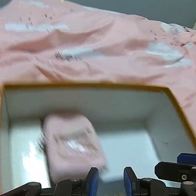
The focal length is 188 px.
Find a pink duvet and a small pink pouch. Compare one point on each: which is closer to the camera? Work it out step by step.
Pink duvet: at (86, 49), depth ≈ 53.3 cm
Small pink pouch: at (74, 145), depth ≈ 28.4 cm
Comparison: 28.4 < 53.3
Closer: small pink pouch
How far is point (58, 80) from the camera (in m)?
0.419
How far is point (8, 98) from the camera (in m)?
0.260
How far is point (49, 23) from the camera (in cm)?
61.0
